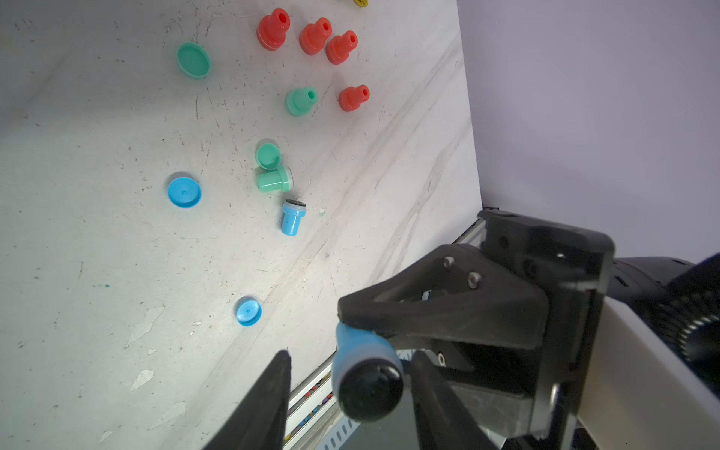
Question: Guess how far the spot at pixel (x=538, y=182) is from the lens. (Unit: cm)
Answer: roughly 55.0 centimetres

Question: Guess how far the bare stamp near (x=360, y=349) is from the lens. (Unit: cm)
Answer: roughly 9.3 centimetres

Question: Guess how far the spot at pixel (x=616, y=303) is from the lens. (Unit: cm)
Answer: roughly 10.4 centimetres

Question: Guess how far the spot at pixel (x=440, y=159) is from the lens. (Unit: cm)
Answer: roughly 48.1 centimetres

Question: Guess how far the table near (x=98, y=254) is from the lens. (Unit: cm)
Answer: roughly 20.4 centimetres

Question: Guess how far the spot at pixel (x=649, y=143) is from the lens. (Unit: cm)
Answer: roughly 40.7 centimetres

